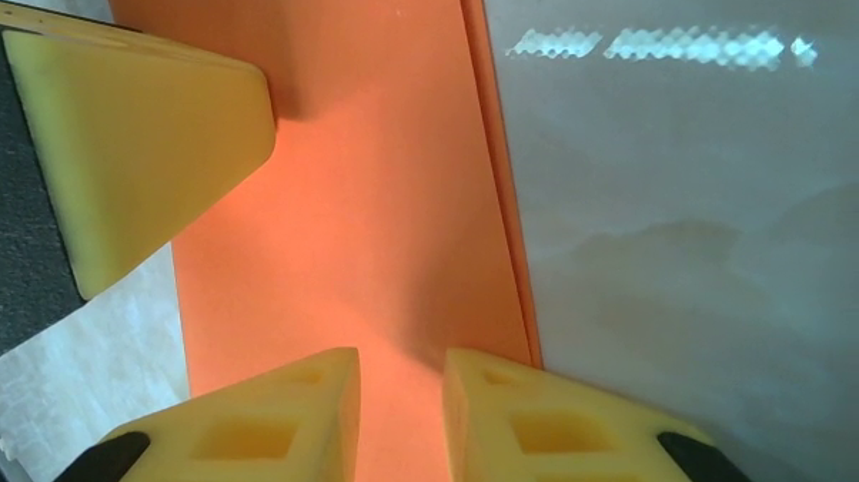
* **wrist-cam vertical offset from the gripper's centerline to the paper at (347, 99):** 4.0 cm up
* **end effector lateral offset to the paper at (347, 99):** 1.0 cm left
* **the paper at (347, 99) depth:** 9.5 cm
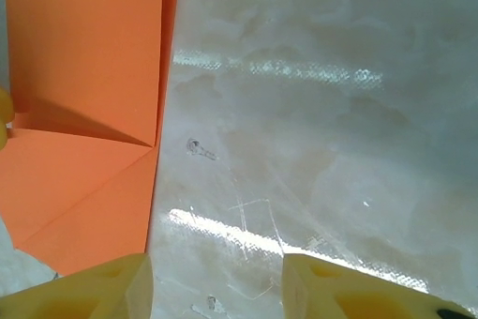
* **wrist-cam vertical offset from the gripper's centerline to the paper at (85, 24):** 4.3 cm up
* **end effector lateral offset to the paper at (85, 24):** 6.0 cm left
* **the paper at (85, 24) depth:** 17.0 cm
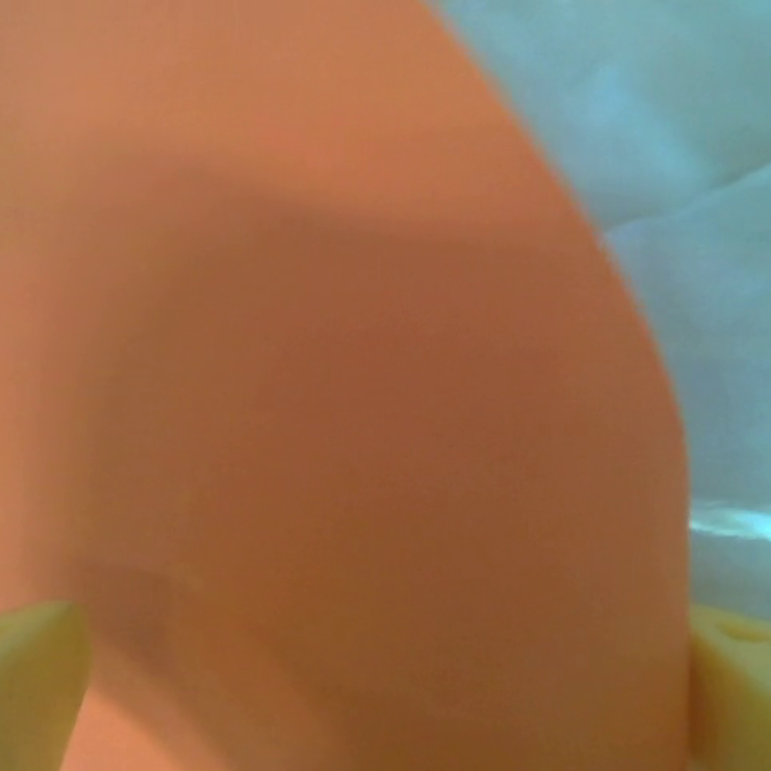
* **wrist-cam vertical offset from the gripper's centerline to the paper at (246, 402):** 2.9 cm up
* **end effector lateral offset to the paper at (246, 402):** 1.8 cm left
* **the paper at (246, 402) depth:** 9.8 cm
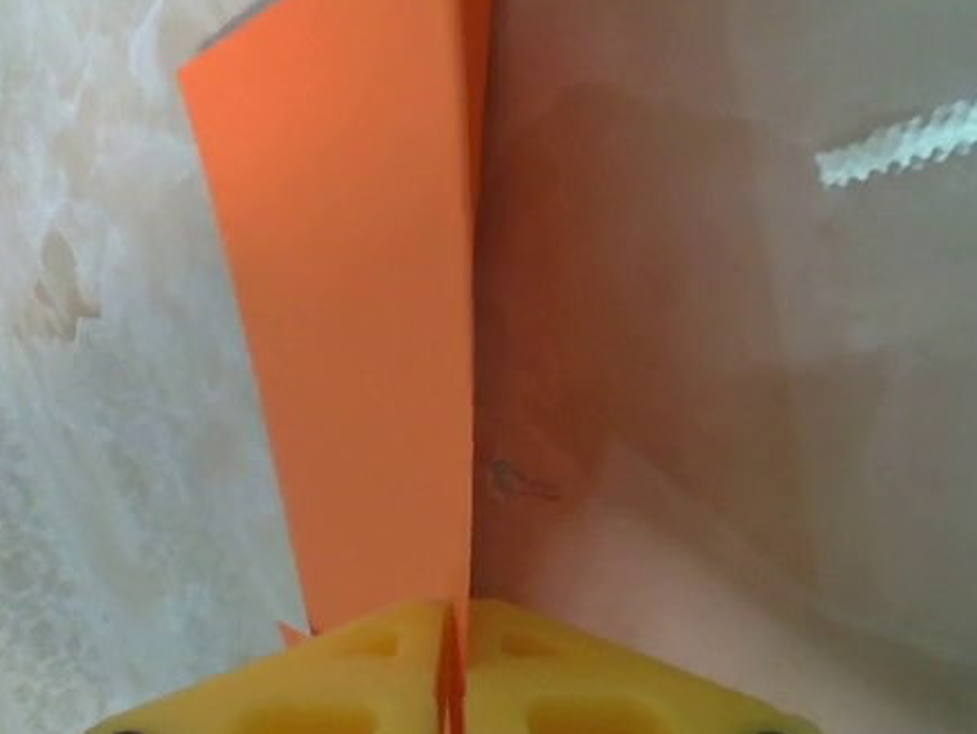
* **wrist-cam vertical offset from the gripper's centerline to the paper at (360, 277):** 2.1 cm up
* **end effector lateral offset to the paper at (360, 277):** 1.3 cm left
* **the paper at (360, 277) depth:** 12.8 cm
